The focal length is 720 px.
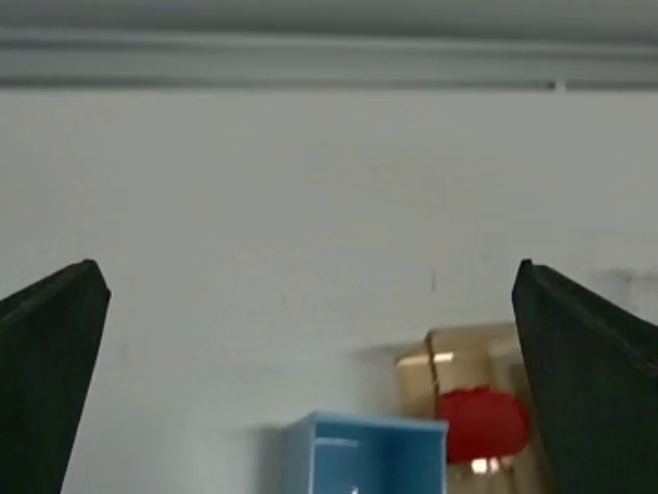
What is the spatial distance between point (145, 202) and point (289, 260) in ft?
0.327

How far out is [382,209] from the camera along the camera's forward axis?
50.3cm

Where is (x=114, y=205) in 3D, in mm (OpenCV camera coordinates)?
(-135, -26, 451)

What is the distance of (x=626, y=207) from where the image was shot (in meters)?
0.565

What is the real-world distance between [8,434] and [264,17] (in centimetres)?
44.0

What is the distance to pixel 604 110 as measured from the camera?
0.591 metres

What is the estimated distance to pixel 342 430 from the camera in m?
0.404

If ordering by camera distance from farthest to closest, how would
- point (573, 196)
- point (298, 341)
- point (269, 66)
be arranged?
point (573, 196), point (269, 66), point (298, 341)

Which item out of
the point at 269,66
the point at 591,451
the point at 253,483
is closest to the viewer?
the point at 591,451

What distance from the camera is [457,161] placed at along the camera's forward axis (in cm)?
53.4

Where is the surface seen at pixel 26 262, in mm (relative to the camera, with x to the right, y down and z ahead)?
(-178, 9, 425)

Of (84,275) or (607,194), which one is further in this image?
(607,194)

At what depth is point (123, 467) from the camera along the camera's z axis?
0.406 metres

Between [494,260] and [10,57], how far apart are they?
1.170ft

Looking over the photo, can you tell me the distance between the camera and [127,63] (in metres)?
0.481

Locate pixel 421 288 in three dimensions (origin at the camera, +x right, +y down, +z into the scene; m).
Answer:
(0.063, 0.027, 0.492)

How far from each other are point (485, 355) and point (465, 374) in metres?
0.020

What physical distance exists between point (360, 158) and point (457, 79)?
0.368 feet

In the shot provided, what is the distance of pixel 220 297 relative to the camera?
0.452 meters

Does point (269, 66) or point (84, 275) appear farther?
point (269, 66)

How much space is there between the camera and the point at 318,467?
43.1cm

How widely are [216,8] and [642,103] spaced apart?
0.372 metres
